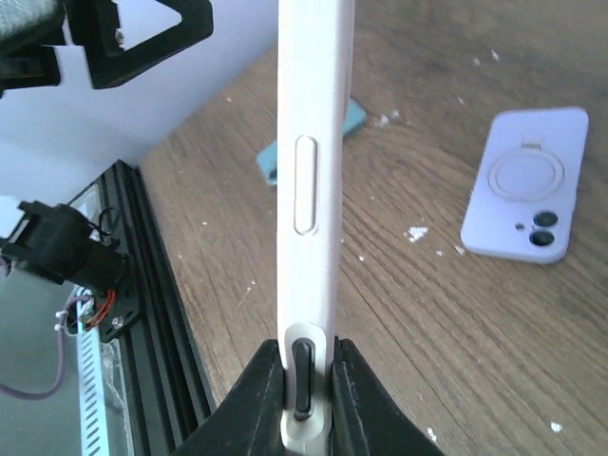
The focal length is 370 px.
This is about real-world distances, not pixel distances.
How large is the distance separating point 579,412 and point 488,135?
247 mm

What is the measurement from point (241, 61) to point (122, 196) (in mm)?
351

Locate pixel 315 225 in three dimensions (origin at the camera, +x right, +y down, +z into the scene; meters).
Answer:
(0.003, 0.000, 0.073)

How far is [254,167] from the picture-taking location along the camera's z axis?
0.518 m

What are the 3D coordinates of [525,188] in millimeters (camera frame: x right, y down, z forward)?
(188, -33, 309)

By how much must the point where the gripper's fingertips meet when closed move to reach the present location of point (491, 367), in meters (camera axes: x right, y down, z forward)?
(0.136, 0.067, 0.172)

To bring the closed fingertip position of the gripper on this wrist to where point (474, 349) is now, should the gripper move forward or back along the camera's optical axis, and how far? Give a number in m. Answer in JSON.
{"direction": "forward", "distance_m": 0.183}

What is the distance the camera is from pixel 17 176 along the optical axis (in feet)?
2.237

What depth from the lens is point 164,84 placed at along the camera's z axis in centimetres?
69.8

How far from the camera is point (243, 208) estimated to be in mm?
484

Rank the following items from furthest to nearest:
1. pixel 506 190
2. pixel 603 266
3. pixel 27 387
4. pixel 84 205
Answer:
1. pixel 84 205
2. pixel 27 387
3. pixel 506 190
4. pixel 603 266

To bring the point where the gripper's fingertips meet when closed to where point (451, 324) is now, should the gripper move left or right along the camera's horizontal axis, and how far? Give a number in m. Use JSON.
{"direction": "right", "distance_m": 0.118}

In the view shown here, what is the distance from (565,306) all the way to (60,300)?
2.158 feet

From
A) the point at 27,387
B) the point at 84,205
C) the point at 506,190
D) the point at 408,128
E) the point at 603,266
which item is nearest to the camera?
the point at 603,266

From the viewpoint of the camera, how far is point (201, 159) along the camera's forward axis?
594 millimetres

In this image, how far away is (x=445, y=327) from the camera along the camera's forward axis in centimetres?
29.6

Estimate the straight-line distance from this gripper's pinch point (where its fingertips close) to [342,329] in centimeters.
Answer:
25.1

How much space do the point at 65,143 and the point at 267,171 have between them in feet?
1.485

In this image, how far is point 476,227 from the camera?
31.3 centimetres

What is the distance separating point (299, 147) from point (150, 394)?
420 millimetres

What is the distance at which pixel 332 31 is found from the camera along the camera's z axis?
66 millimetres

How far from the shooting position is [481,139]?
1.207 feet

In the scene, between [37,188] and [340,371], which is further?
[37,188]

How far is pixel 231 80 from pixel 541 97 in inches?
20.11

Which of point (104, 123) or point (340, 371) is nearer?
point (340, 371)

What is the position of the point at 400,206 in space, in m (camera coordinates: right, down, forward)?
(0.099, -0.021, 0.373)

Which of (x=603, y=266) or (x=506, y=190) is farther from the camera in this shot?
(x=506, y=190)
